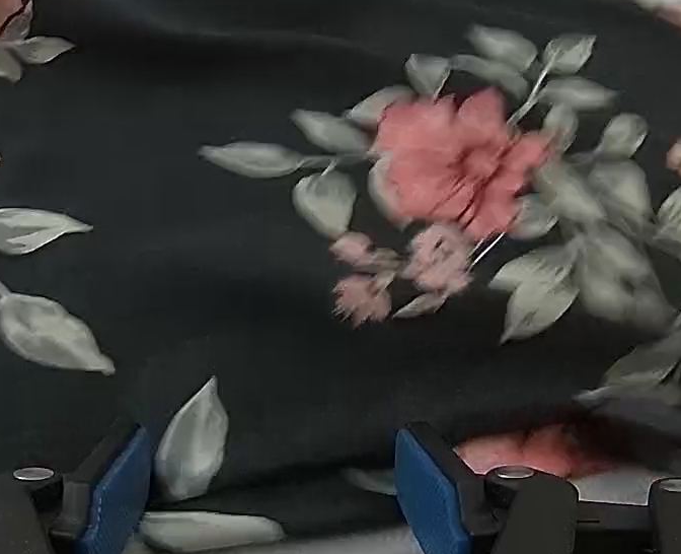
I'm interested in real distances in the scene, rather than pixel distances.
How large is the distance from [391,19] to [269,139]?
100mm

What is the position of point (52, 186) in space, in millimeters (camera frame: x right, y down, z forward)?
(-89, -28, 223)

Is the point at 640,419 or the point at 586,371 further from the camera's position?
the point at 586,371

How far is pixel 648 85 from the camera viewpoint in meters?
0.30

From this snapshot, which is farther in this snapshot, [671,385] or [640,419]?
[671,385]

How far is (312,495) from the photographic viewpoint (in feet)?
0.56

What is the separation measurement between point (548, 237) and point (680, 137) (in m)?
0.10

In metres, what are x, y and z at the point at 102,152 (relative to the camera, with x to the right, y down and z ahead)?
(-0.077, -0.040, 0.235)

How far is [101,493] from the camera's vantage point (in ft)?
0.33

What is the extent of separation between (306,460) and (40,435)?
65 millimetres

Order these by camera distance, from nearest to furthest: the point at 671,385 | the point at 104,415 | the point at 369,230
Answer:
1. the point at 104,415
2. the point at 671,385
3. the point at 369,230

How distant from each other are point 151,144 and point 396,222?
8.4cm

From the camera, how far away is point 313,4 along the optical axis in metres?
0.30

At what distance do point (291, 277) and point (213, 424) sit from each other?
0.05m

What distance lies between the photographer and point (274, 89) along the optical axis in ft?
0.86

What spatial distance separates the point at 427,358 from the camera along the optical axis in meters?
0.20

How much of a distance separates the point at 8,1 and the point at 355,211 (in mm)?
171

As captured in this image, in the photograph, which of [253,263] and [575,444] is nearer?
[575,444]

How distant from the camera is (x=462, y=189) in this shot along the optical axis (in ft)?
0.79

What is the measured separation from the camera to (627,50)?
0.32m

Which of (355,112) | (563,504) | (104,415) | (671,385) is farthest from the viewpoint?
(355,112)

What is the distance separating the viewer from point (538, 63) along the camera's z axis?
301 millimetres

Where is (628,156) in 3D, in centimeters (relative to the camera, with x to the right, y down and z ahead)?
(10.8, -4.4, 26.6)
